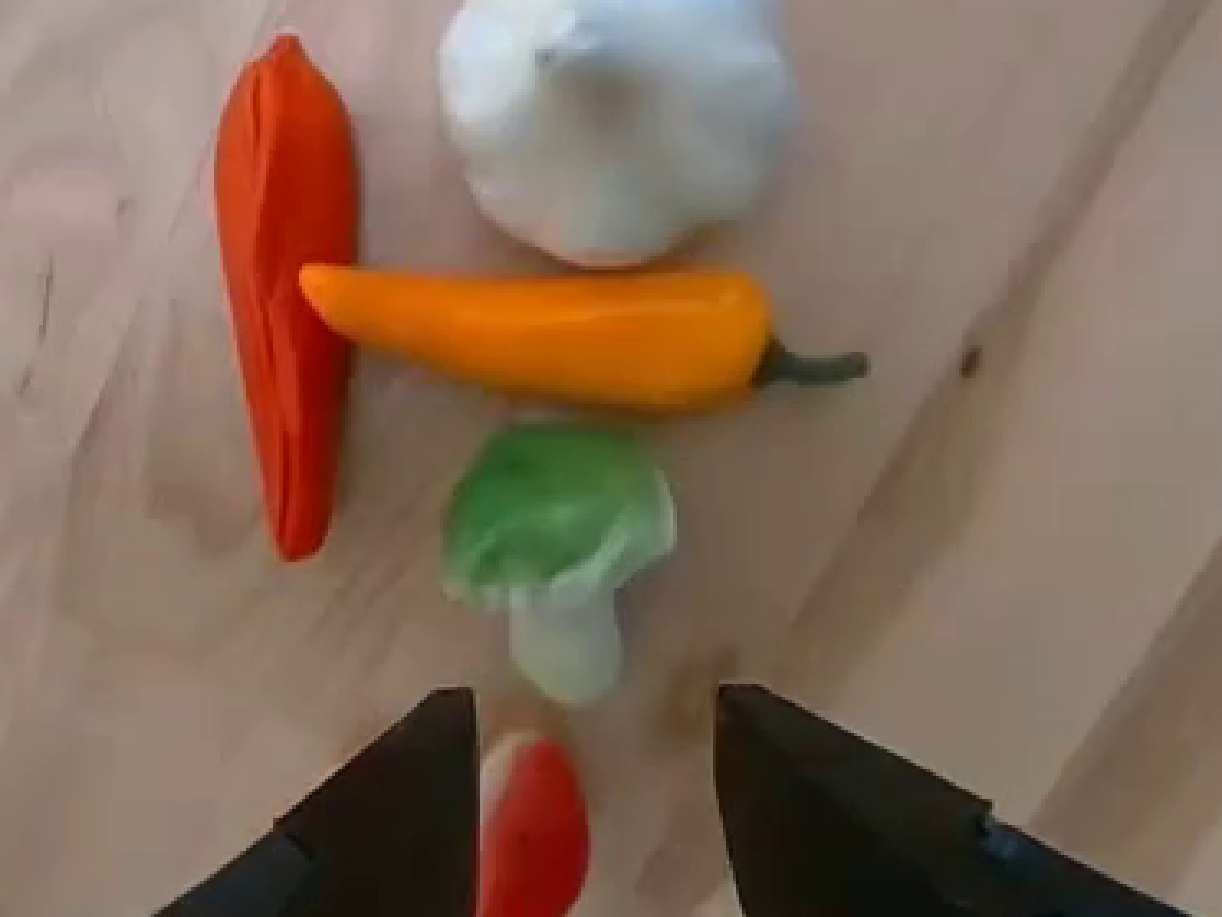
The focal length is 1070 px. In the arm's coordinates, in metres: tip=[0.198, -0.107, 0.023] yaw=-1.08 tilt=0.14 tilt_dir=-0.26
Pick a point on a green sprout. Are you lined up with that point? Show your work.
Green sprout: at (553, 534)
Going straight down, the gripper lands at: (560, 678)
Offset right in the image: about -0.003 m
Offset up in the image: about 0.020 m
Image right, in the arm's axes = (cos(yaw), sin(yaw)) = (cos(-1.08), sin(-1.08)) = (0.471, -0.882)
Image up, in the arm's axes = (-sin(yaw), cos(yaw)) = (0.882, 0.471)
Move = offset right * image right + offset up * image up = -0.003 * (0.471, -0.882) + 0.020 * (0.882, 0.471) = (0.016, 0.012) m
New position = tip + move = (0.198, -0.107) + (0.016, 0.012) = (0.214, -0.095) m
Distance to move = sqrt(0.016^2 + 0.012^2) = 0.02000 m
Lined up (within 0.02 m)? 0.02000 >= 0.02, so no
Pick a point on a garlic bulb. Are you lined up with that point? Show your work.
Garlic bulb: at (619, 90)
Going straight down, the gripper lands at: (560, 678)
Offset right in the image: about 0.002 m
Offset up in the image: about 0.063 m
Image right, in the arm's axes = (cos(yaw), sin(yaw)) = (cos(-1.08), sin(-1.08)) = (0.471, -0.882)
Image up, in the arm's axes = (-sin(yaw), cos(yaw)) = (0.882, 0.471)
Move = offset right * image right + offset up * image up = 0.002 * (0.471, -0.882) + 0.063 * (0.882, 0.471) = (0.057, 0.028) m
New position = tip + move = (0.198, -0.107) + (0.057, 0.028) = (0.255, -0.079) m
Distance to move = sqrt(0.057^2 + 0.028^2) = 0.064 m
Lined up (within 0.02 m)? 0.064 >= 0.02, so no
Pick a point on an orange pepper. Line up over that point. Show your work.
Orange pepper: at (553, 333)
Going straight down, the gripper lands at: (560, 678)
Offset right in the image: about -0.002 m
Offset up in the image: about 0.041 m
Image right, in the arm's axes = (cos(yaw), sin(yaw)) = (cos(-1.08), sin(-1.08)) = (0.471, -0.882)
Image up, in the arm's axes = (-sin(yaw), cos(yaw)) = (0.882, 0.471)
Move = offset right * image right + offset up * image up = -0.002 * (0.471, -0.882) + 0.041 * (0.882, 0.471) = (0.035, 0.021) m
New position = tip + move = (0.198, -0.107) + (0.035, 0.021) = (0.233, -0.086) m
Distance to move = sqrt(0.035^2 + 0.021^2) = 0.041 m
Already lined up (within 0.02 m)? 0.041 >= 0.02, so no
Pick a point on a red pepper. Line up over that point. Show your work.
Red pepper: at (290, 281)
Going straight down, the gripper lands at: (560, 678)
Offset right in the image: about -0.030 m
Offset up in the image: about 0.047 m
Image right, in the arm's axes = (cos(yaw), sin(yaw)) = (cos(-1.08), sin(-1.08)) = (0.471, -0.882)
Image up, in the arm's axes = (-sin(yaw), cos(yaw)) = (0.882, 0.471)
Move = offset right * image right + offset up * image up = -0.030 * (0.471, -0.882) + 0.047 * (0.882, 0.471) = (0.027, 0.049) m
New position = tip + move = (0.198, -0.107) + (0.027, 0.049) = (0.225, -0.058) m
Distance to move = sqrt(0.027^2 + 0.049^2) = 0.056 m
Already lined up (within 0.02 m)? 0.056 >= 0.02, so no
